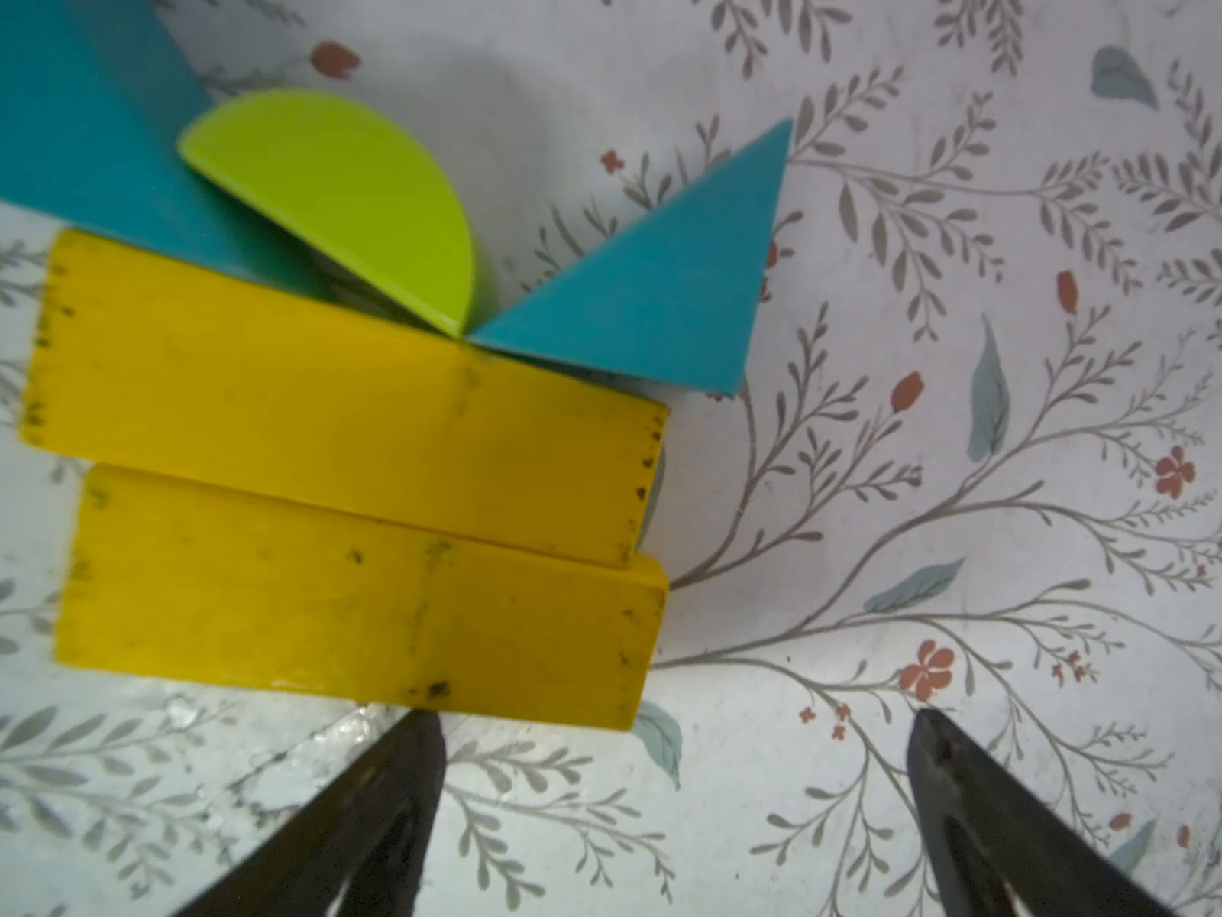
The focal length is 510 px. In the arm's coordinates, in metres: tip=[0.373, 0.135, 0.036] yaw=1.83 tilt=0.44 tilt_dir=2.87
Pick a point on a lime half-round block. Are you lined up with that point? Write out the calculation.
Lime half-round block: at (299, 150)
Going straight down, the gripper lands at: (658, 681)
Error right in the image ~ -0.053 m
Error up in the image ~ 0.086 m
Image right, in the arm's axes = (cos(yaw), sin(yaw)) = (cos(1.83), sin(1.83)) = (-0.256, 0.967)
Image up, in the arm's axes = (-sin(yaw), cos(yaw)) = (-0.967, -0.256)
Move = error right * image right + error up * image up = -0.053 * (-0.256, 0.967) + 0.086 * (-0.967, -0.256) = (-0.070, -0.073) m
Goal = tip + move = (0.373, 0.135) + (-0.070, -0.073) = (0.303, 0.062) m
Distance to move = sqrt((-0.070)**2 + (-0.073)**2) = 0.101 m
Lined up (within 0.02 m)? 0.101 >= 0.02, so no
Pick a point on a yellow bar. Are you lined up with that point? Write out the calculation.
Yellow bar: at (202, 377)
Going straight down, the gripper lands at: (658, 681)
Error right in the image ~ -0.074 m
Error up in the image ~ 0.061 m
Image right, in the arm's axes = (cos(yaw), sin(yaw)) = (cos(1.83), sin(1.83)) = (-0.256, 0.967)
Image up, in the arm's axes = (-sin(yaw), cos(yaw)) = (-0.967, -0.256)
Move = error right * image right + error up * image up = -0.074 * (-0.256, 0.967) + 0.061 * (-0.967, -0.256) = (-0.040, -0.087) m
Goal = tip + move = (0.373, 0.135) + (-0.040, -0.087) = (0.333, 0.048) m
Distance to move = sqrt((-0.040)**2 + (-0.087)**2) = 0.096 m
Lined up (within 0.02 m)? 0.096 >= 0.02, so no
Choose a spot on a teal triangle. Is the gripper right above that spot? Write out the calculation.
Teal triangle: at (650, 310)
Going straight down, the gripper lands at: (658, 681)
Error right in the image ~ -0.008 m
Error up in the image ~ 0.070 m
Image right, in the arm's axes = (cos(yaw), sin(yaw)) = (cos(1.83), sin(1.83)) = (-0.256, 0.967)
Image up, in the arm's axes = (-sin(yaw), cos(yaw)) = (-0.967, -0.256)
Move = error right * image right + error up * image up = -0.008 * (-0.256, 0.967) + 0.070 * (-0.967, -0.256) = (-0.066, -0.026) m
Goal = tip + move = (0.373, 0.135) + (-0.066, -0.026) = (0.307, 0.109) m
Distance to move = sqrt((-0.066)**2 + (-0.026)**2) = 0.071 m
Lined up (within 0.02 m)? 0.071 >= 0.02, so no
